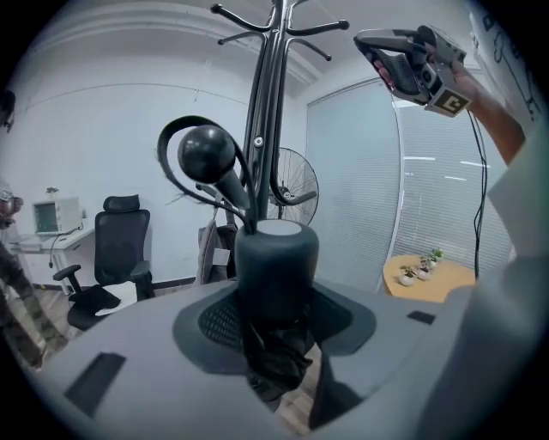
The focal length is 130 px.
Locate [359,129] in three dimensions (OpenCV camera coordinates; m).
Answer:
(0.825, -0.868, 0.976)

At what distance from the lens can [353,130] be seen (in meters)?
1.023

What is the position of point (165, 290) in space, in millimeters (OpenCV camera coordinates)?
(-1157, 770, 1021)

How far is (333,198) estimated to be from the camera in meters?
1.298

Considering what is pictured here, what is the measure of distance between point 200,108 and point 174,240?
1354mm

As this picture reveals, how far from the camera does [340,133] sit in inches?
44.63

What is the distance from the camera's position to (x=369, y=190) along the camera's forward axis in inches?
39.48

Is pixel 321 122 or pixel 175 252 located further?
pixel 321 122

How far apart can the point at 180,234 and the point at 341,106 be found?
7.091 ft

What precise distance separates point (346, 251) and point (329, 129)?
4.434ft

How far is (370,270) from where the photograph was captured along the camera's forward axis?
1026mm

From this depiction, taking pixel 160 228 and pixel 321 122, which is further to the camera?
pixel 321 122

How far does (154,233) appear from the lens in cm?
95.1

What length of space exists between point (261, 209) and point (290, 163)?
3.265 ft

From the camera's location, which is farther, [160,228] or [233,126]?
[233,126]

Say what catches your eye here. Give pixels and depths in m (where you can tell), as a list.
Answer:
- coat stand [268,113]: 0.140 m
- fan [293,187]
- round desk [450,279]

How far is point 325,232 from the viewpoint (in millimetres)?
1404

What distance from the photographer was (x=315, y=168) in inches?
56.81
